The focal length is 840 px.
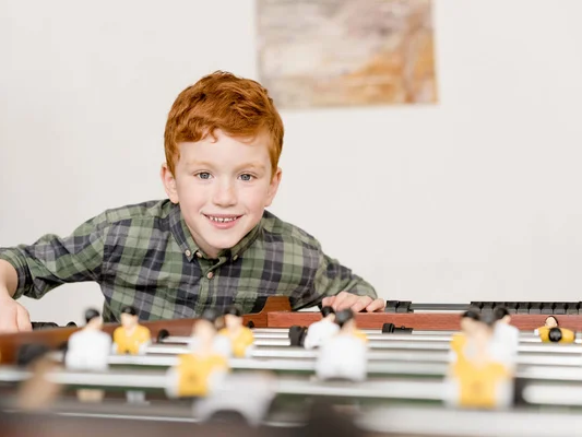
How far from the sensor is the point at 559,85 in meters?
2.64

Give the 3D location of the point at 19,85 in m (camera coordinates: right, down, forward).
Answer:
(-0.97, -0.48, 2.98)

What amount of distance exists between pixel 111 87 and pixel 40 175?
40 centimetres

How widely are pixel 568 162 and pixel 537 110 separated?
0.19 meters

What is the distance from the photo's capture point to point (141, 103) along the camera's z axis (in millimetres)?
2895

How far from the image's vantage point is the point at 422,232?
8.86ft

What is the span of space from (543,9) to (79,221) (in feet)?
5.57

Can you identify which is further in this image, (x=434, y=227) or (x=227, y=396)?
(x=434, y=227)

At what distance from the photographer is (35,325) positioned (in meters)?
1.11

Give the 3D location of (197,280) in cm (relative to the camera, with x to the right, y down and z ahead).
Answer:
(-18, 12, 157)

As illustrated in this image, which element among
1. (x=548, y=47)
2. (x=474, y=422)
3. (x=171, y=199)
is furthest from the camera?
(x=548, y=47)

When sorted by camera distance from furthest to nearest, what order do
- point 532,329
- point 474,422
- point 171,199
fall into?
point 171,199 > point 532,329 > point 474,422

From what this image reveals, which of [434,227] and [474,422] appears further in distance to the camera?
[434,227]

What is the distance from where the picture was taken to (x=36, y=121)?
2.96 m

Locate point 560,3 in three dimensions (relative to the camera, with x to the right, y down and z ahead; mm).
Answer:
(846, -673, 2631)

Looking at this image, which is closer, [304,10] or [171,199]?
[171,199]

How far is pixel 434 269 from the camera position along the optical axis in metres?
2.69

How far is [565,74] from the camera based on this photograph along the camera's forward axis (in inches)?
104

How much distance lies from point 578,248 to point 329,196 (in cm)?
80

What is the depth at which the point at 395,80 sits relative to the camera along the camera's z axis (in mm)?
2693

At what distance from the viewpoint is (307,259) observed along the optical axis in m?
1.67

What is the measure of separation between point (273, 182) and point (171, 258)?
0.78 feet

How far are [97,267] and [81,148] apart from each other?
57.3 inches
